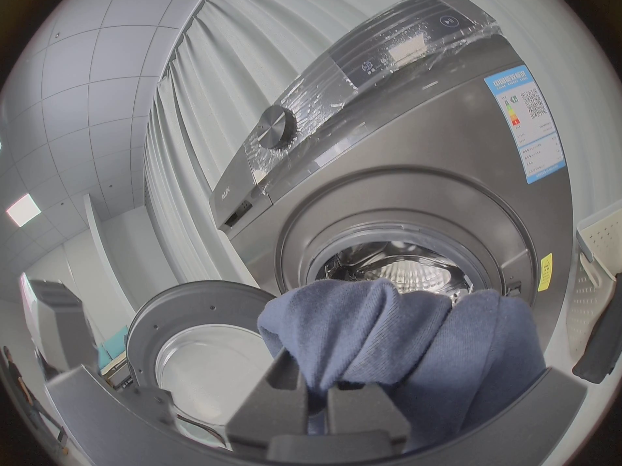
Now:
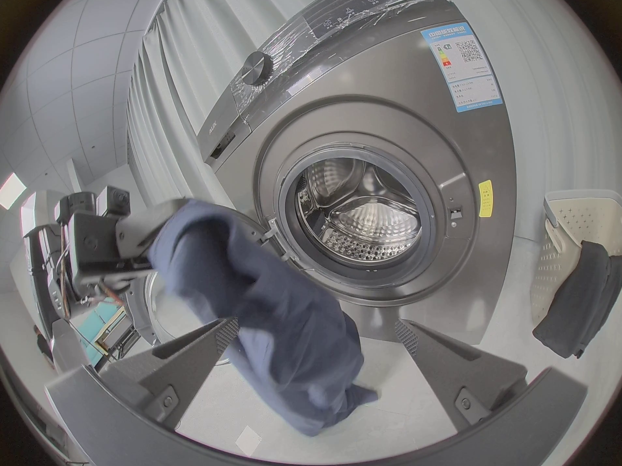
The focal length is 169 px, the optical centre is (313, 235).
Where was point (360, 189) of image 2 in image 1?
[389, 248]
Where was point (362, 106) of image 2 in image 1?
[415, 179]
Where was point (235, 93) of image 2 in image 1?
[250, 157]
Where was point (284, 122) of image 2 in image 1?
[313, 195]
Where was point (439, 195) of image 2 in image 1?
[499, 274]
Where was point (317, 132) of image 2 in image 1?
[355, 208]
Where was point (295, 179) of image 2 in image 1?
[327, 259]
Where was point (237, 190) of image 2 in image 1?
[257, 264]
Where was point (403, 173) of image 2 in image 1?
[462, 256]
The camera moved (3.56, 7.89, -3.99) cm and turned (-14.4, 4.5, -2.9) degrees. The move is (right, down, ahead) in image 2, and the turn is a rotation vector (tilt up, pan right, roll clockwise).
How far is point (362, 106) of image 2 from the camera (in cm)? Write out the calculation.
Match in image 1: (415, 179)
Lens distortion: too large to triangulate
Depth by eye ≈ 18.9 cm
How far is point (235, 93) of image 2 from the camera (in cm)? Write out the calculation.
Match in image 1: (250, 157)
Lens distortion: too large to triangulate
Depth by eye ≈ 24.3 cm
